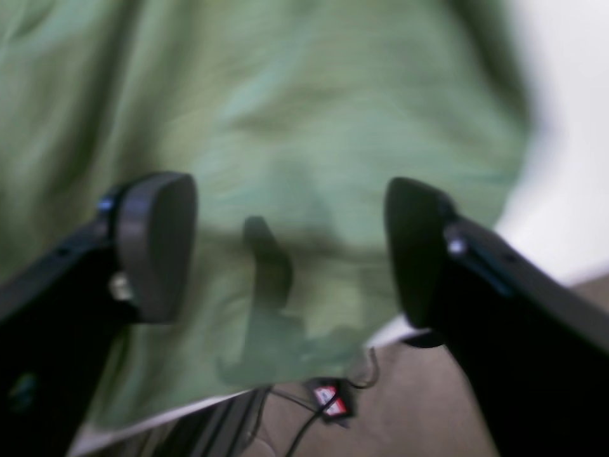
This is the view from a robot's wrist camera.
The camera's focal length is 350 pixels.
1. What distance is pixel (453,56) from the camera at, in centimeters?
Close to 18.6 cm.
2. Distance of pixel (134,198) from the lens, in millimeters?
Roughly 75 mm.
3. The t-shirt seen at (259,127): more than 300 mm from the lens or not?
No
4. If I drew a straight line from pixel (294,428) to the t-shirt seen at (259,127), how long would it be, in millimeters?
It's about 1005 mm.
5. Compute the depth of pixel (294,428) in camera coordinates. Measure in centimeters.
Depth: 98.4 cm.
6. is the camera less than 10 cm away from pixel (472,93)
No
